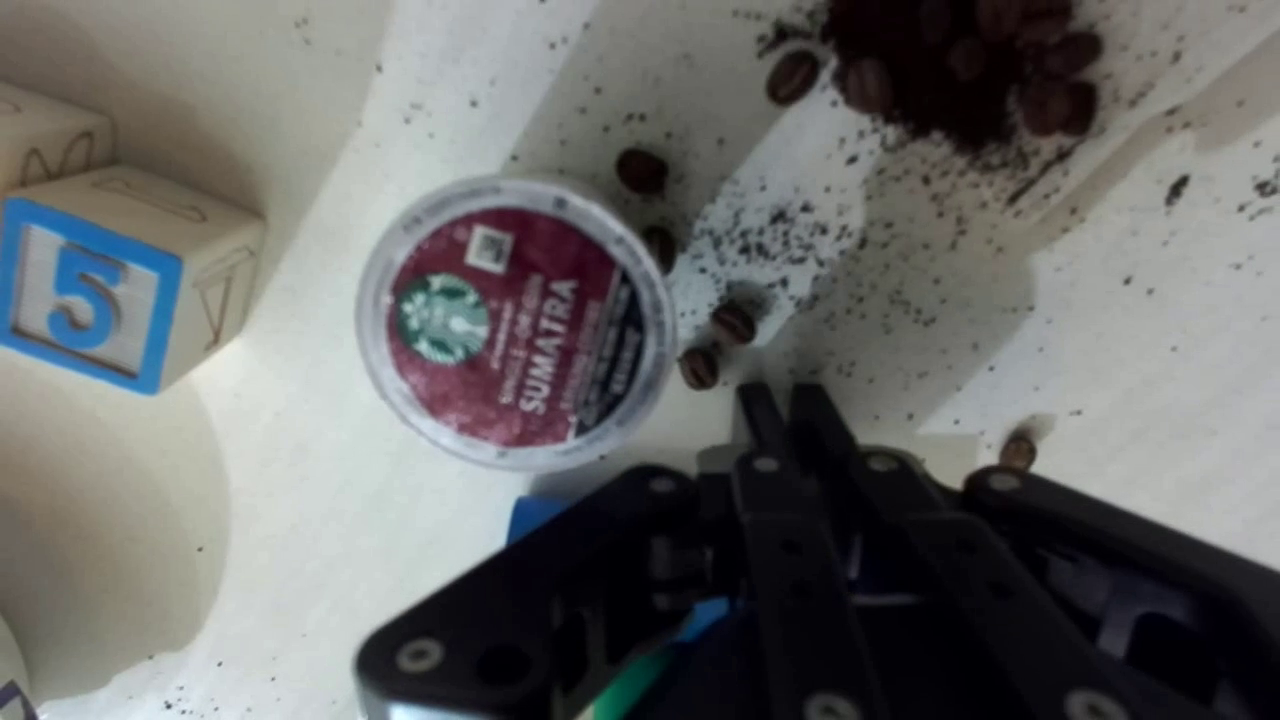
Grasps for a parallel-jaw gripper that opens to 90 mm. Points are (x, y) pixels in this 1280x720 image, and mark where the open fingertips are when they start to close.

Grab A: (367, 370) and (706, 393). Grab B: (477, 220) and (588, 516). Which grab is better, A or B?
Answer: A

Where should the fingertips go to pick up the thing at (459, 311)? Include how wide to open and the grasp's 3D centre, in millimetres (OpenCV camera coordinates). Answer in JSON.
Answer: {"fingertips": [[355, 203], [705, 358]], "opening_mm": 72, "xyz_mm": [-20, -15, 142]}

